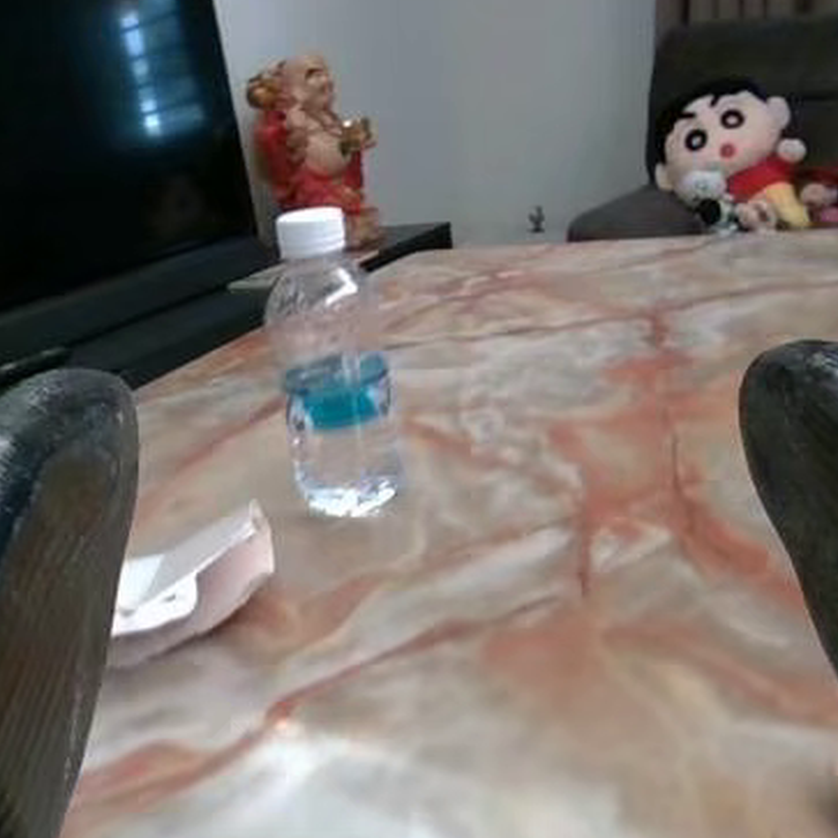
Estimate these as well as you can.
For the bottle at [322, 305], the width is 4.7 cm.
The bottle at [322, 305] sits 41.3 cm from the camera.
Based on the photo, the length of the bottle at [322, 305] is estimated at 14.0 cm.
